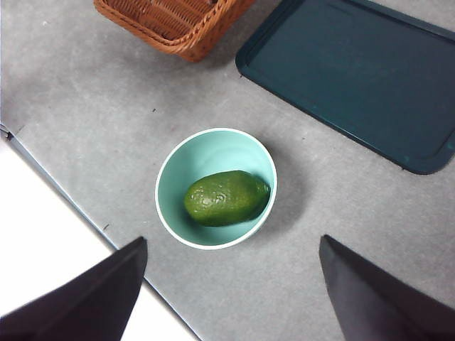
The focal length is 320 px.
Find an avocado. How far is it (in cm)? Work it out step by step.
Pixel: (226, 198)
Endpoints: (222, 172), (231, 223)
Apparent size = √((231 − 222)² + (223 − 172)²) = 52 px
Physical size ≈ 5.1 cm
Depth = focal length × physical size ÷ apparent size = 320 × 5.1 ÷ 52 = 31.4 cm
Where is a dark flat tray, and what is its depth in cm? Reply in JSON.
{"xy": [355, 71], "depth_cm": 36.7}
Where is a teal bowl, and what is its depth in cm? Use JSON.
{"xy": [171, 165], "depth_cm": 32.4}
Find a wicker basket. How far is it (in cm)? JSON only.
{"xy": [178, 24], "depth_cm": 45.6}
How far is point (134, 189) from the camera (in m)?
0.39
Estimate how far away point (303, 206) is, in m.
0.33
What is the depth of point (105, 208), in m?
0.39
